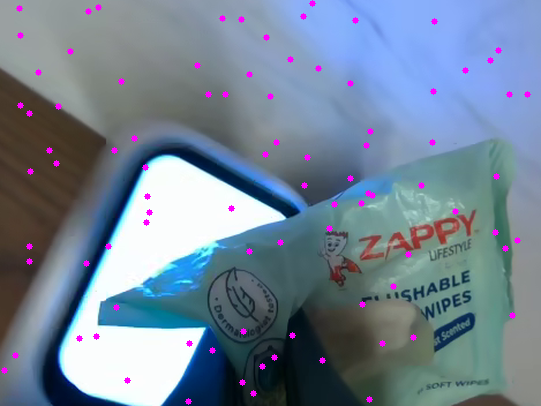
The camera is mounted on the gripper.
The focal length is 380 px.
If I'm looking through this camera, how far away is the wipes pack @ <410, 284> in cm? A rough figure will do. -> Seen from the camera, the wipes pack @ <410, 284> lies at a depth of 10 centimeters.
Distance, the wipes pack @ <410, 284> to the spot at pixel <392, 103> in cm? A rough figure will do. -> The vector from the wipes pack @ <410, 284> to the spot at pixel <392, 103> has a length of 8 centimeters.
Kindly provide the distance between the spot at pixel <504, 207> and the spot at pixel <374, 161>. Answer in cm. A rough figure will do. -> In the real scene, the spot at pixel <504, 207> and the spot at pixel <374, 161> are separated by 6 centimeters, point to point.
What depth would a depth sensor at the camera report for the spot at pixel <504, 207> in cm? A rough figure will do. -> Judging by eye, the spot at pixel <504, 207> is 11 centimeters from the camera.
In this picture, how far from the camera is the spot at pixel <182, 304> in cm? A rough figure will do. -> The spot at pixel <182, 304> lies at roughly 8 centimeters from the camera.
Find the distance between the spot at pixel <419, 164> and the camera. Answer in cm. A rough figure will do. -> The depth at the spot at pixel <419, 164> is 11 centimeters.
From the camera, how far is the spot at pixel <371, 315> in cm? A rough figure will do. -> The spot at pixel <371, 315> sits 10 centimeters from the camera.
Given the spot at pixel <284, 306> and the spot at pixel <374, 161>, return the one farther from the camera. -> Checking the spot at pixel <284, 306> against the spot at pixel <374, 161>, the farther from the camera turns out to be the spot at pixel <374, 161>.
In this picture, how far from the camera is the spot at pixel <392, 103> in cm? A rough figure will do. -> The camera sees the spot at pixel <392, 103> at a depth of 15 centimeters.
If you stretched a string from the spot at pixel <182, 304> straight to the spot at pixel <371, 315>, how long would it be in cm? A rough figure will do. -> The spot at pixel <182, 304> and the spot at pixel <371, 315> are 5 centimeters apart.
